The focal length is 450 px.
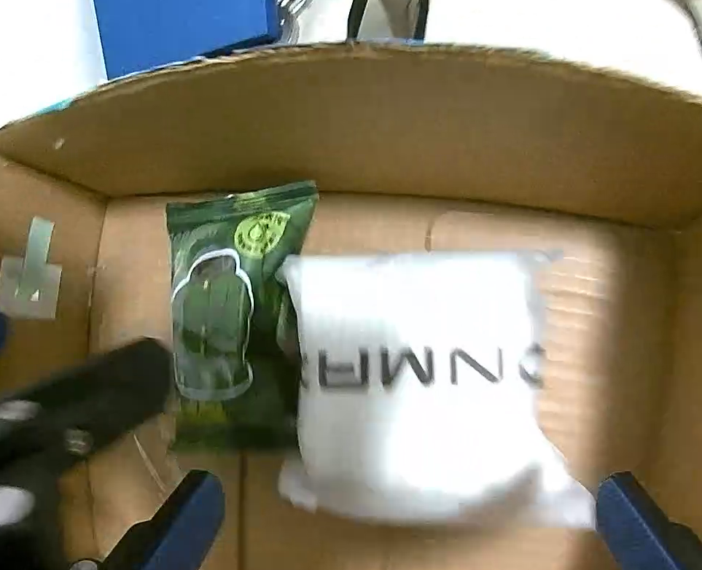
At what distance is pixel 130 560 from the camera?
0.067 metres

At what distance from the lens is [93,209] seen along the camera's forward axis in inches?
8.10

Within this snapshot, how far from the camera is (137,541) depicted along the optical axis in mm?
74

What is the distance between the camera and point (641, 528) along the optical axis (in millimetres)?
69

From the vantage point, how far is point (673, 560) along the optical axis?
5.6 centimetres

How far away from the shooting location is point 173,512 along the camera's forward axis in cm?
8.5

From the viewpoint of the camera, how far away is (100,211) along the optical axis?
211 millimetres

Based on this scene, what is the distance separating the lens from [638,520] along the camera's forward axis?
7.1cm
